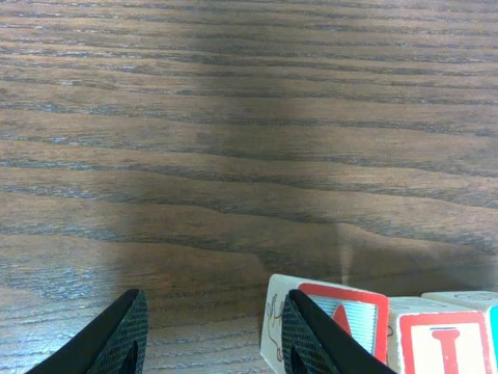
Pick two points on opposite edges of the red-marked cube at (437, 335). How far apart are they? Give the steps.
Actual size ≈ 3.1 cm
Opposite edges: (388, 335), (487, 335)
Size in the image = 487 - 388 = 99 px
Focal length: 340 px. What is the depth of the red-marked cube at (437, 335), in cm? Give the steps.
Depth = focal length * actual size / size in the image = 340 * 3.1 / 99 = 10.6 cm
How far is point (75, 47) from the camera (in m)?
0.135
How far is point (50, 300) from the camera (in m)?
0.118
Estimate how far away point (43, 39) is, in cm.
13.4
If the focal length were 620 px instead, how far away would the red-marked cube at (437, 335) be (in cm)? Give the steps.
Depth = focal length * actual size / size in the image = 620 * 3.1 / 99 = 19.4 cm
